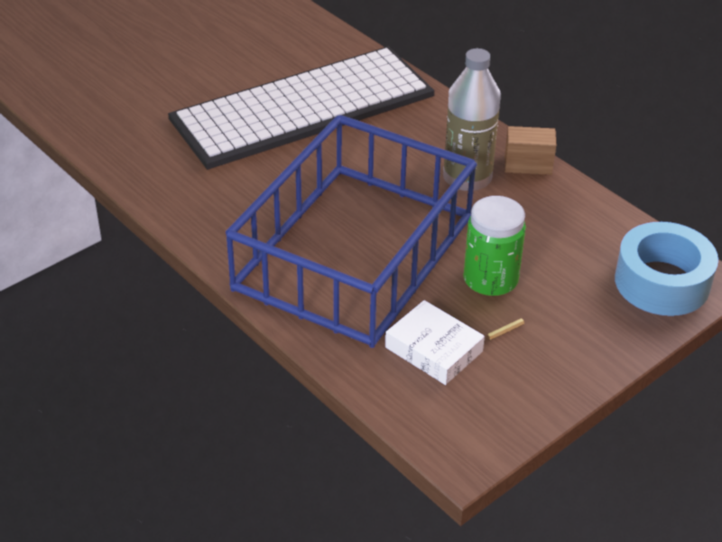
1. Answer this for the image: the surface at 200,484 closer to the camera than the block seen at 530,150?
no
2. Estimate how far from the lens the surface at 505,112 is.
3.01 m
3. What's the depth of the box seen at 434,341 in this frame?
1.47 m
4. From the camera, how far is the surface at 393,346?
1.48 m
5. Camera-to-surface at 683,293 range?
1.52 m
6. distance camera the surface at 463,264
1.60 m
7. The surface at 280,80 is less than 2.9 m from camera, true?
yes
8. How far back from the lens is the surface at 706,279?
1.52 m
